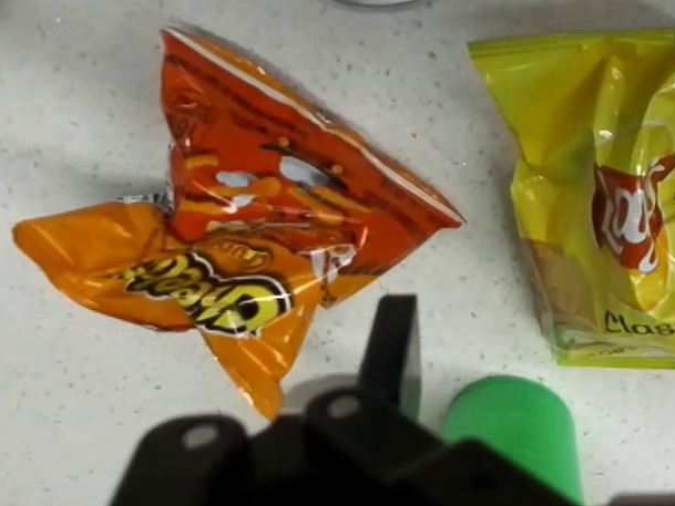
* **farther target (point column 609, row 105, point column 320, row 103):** point column 320, row 103
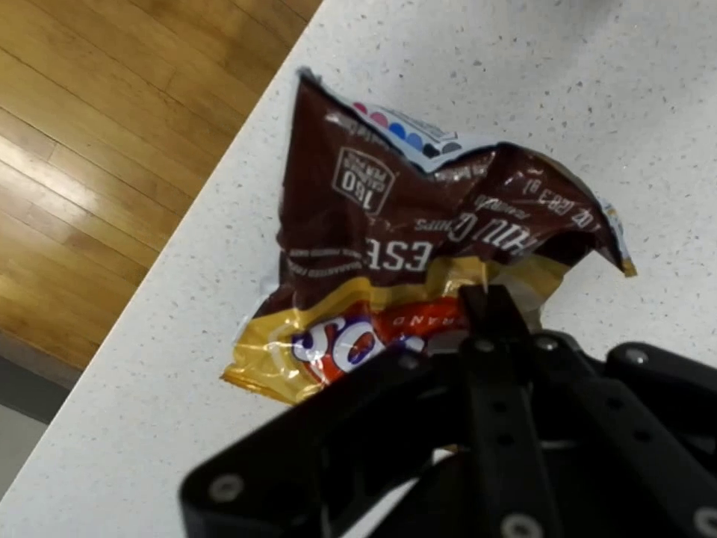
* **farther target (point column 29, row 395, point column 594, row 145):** point column 29, row 395
